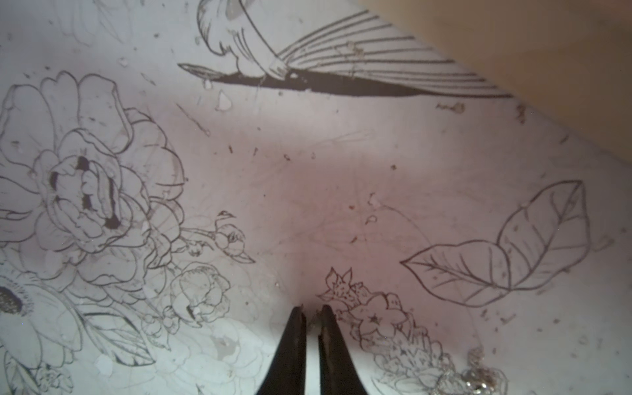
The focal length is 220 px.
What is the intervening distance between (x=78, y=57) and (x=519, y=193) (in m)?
0.189

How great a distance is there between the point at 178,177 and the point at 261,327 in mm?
74

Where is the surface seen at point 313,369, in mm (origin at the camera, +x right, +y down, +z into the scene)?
(2, 75, 102)

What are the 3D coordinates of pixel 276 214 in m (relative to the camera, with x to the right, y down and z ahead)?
(-0.015, 0.008, 0.095)

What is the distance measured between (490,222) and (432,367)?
0.201 feet

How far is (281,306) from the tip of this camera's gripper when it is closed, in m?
0.015

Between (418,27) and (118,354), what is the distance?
19.7cm

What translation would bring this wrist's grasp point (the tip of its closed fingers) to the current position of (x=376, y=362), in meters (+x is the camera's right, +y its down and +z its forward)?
(0.028, 0.018, 0.002)

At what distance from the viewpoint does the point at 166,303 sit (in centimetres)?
10.8

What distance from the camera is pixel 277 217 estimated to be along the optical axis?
0.312 ft

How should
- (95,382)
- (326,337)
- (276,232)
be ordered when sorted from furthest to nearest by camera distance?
(95,382), (276,232), (326,337)

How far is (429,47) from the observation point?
79mm

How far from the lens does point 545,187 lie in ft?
0.262

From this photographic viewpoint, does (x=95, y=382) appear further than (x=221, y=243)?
Yes

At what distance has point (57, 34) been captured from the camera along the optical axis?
9.8 centimetres

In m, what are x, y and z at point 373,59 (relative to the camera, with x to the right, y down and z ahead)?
(0.023, -0.046, 0.082)

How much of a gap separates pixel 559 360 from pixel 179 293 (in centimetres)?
16.2

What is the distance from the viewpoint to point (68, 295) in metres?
0.116

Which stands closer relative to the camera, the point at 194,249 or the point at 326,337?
the point at 326,337

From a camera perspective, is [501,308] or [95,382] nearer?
[501,308]

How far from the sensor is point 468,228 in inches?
3.35

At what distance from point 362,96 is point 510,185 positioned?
0.205 ft

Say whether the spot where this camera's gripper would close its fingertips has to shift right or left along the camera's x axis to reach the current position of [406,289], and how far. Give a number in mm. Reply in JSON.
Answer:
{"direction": "right", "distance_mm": 39}

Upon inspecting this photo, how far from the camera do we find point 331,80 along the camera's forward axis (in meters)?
0.085

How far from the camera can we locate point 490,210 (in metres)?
0.083

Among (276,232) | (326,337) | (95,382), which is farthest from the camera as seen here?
(95,382)

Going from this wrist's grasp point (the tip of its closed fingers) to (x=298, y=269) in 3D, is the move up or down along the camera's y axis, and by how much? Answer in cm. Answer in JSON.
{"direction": "up", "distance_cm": 2.0}
